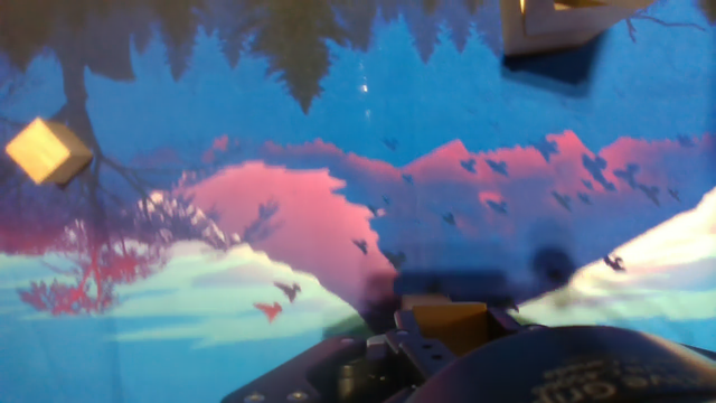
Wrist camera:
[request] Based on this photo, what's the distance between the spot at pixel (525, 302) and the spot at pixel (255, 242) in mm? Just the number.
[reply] 194
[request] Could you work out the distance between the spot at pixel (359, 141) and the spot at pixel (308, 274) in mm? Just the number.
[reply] 100
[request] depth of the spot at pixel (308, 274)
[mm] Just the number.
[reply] 357
